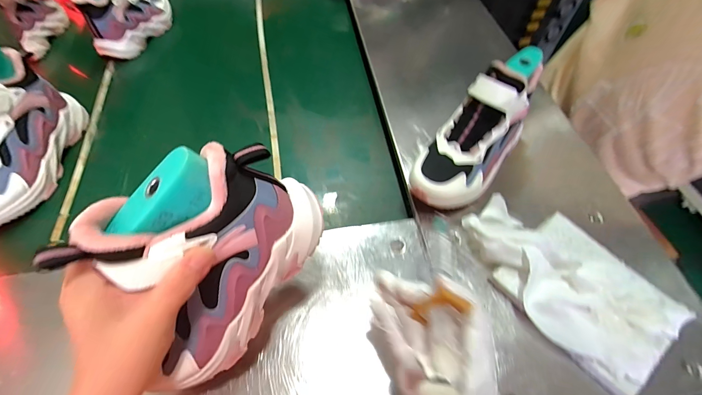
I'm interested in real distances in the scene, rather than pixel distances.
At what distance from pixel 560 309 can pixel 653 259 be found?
0.18 m

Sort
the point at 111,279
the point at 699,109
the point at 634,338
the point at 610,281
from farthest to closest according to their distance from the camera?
the point at 699,109, the point at 610,281, the point at 634,338, the point at 111,279

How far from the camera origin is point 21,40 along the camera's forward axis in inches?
24.81

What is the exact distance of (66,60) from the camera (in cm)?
69.8

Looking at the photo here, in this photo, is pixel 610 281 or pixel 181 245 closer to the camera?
pixel 181 245

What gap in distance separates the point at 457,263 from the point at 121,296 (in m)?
0.34

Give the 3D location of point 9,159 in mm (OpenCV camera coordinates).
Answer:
(-478, -53, 440)

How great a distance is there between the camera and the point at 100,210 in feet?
0.69

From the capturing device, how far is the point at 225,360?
0.28 metres

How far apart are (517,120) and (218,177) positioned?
0.38m

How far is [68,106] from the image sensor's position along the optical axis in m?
0.53

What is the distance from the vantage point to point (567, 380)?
321 mm

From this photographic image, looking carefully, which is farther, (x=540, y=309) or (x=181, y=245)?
(x=540, y=309)

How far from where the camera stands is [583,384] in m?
0.32

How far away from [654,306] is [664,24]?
0.36m

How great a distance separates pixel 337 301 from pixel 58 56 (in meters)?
0.82

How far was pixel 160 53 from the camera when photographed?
0.69 m

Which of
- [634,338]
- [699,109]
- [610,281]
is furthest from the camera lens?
[699,109]

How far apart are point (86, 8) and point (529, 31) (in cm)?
160.1

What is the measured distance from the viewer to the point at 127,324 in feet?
0.68

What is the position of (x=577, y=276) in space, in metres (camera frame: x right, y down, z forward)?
(0.246, 0.086, 0.342)

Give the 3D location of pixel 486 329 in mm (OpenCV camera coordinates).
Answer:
(149, 145, 346)

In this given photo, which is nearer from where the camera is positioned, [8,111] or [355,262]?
[355,262]
